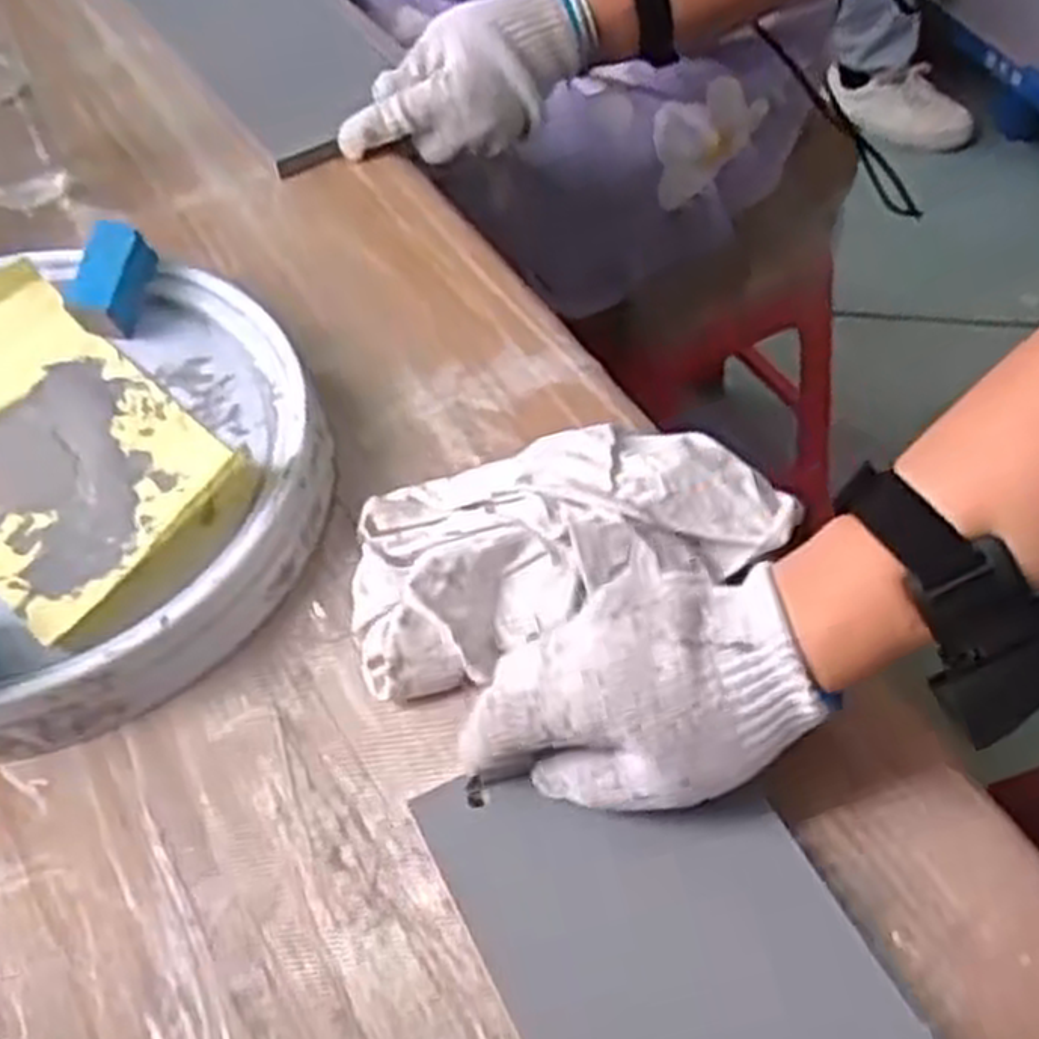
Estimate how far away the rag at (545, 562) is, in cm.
52.6
